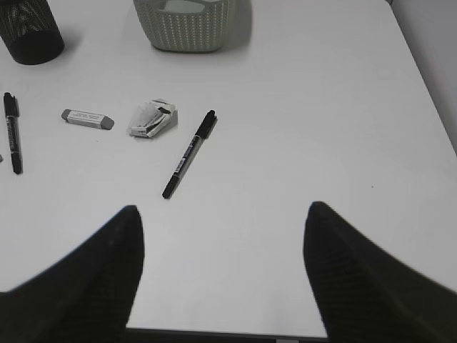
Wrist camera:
<question>Which way should the eraser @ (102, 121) slide to get farther from the centre of the photo, left or right?</question>
<answer>left</answer>
<question>If the gripper must move toward the eraser, should it shift left or right in this view?</question>
<answer>left</answer>
